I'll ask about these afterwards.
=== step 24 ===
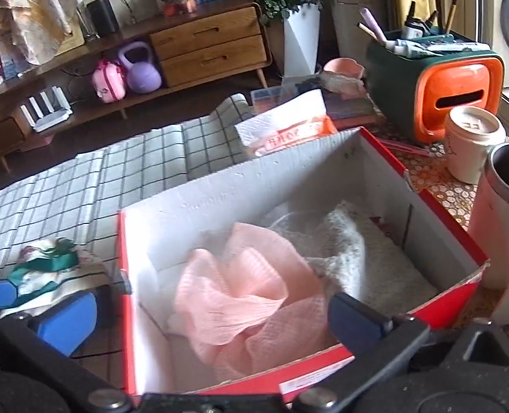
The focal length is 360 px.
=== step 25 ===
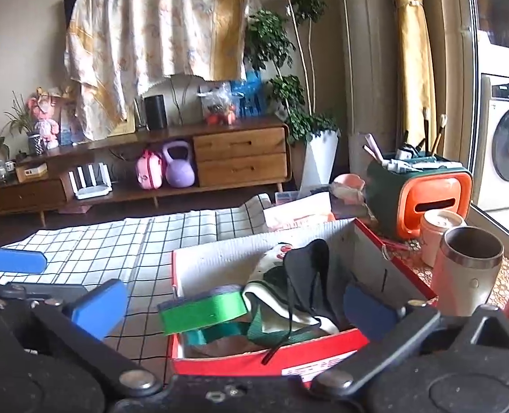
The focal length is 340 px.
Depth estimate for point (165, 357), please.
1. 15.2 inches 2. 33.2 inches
1.
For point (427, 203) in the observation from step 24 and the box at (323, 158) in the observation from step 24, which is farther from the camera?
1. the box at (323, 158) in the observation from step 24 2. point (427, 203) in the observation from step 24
1.
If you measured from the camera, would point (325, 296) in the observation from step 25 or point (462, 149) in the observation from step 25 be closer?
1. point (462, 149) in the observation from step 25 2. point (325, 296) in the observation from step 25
2.
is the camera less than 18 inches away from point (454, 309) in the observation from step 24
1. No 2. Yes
2.
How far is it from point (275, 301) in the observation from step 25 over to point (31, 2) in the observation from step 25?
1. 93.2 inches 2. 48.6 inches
1.
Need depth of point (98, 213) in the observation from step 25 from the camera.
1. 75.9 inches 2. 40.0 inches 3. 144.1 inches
1.
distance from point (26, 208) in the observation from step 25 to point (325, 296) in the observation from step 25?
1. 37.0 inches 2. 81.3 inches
2.
